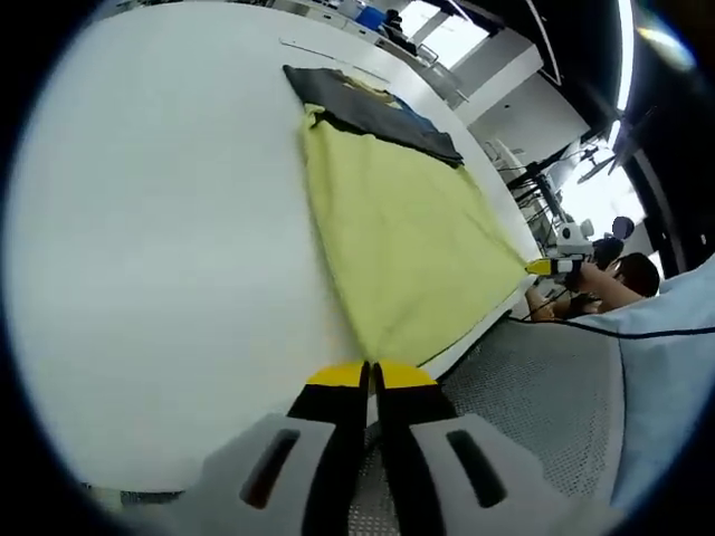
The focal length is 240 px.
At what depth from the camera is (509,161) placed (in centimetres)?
172.1

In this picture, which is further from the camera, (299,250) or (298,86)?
(298,86)

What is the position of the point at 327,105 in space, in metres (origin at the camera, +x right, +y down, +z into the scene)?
(-0.047, -0.180, 0.225)

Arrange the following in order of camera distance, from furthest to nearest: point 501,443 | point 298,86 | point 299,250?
1. point 298,86
2. point 299,250
3. point 501,443

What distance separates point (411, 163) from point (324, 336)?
0.243 metres

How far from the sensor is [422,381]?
0.088 meters

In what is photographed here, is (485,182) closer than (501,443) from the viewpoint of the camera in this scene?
No

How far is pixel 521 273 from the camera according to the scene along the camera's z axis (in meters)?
0.342

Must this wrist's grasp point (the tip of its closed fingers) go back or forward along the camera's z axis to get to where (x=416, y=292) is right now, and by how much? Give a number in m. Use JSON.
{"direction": "forward", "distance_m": 0.055}

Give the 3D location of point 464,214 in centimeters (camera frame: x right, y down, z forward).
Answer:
(13.3, -6.6, 30.7)

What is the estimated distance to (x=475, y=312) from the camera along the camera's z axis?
0.226m

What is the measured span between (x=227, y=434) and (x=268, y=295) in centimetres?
8.2

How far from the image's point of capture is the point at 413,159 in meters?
0.295

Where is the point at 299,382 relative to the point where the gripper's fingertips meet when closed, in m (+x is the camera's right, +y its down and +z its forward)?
(-0.034, 0.014, -0.013)

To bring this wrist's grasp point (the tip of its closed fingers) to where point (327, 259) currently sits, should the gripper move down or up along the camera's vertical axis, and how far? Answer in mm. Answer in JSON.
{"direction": "up", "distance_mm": 52}

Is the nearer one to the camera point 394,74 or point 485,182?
point 485,182

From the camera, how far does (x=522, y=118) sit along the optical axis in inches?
131.07

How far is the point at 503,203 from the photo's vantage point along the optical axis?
20.79 inches

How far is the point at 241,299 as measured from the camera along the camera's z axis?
0.112 m

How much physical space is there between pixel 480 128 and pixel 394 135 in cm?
518.4

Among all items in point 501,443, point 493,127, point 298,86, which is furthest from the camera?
point 493,127

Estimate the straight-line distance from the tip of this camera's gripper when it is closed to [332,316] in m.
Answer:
0.030

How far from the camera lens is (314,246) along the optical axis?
6.04 inches

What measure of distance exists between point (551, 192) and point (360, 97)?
30.75 inches

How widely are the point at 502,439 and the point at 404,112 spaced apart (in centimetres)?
46.2

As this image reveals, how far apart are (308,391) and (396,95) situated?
1.824 ft

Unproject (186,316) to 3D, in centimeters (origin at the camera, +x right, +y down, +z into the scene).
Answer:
(-9.2, 2.7, 9.0)
